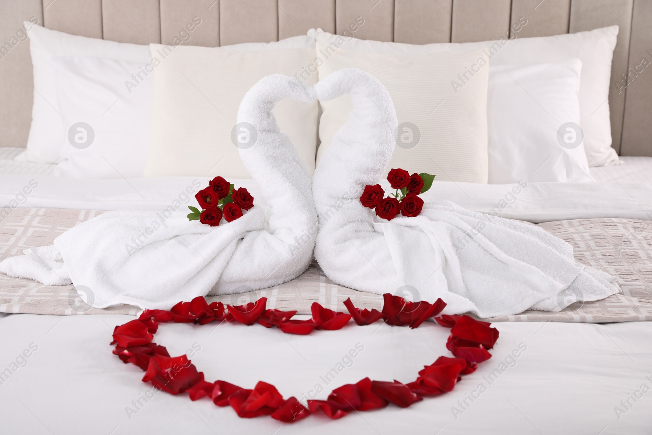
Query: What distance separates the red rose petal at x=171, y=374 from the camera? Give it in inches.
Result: Close to 37.6 in.
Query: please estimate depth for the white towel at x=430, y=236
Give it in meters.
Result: 1.231 m.
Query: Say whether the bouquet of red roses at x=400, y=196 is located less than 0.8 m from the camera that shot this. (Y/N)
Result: N
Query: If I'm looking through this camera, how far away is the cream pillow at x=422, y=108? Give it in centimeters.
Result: About 180.0 cm.
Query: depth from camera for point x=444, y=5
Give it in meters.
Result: Roughly 2.223 m.
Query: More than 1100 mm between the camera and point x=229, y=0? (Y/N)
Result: Y
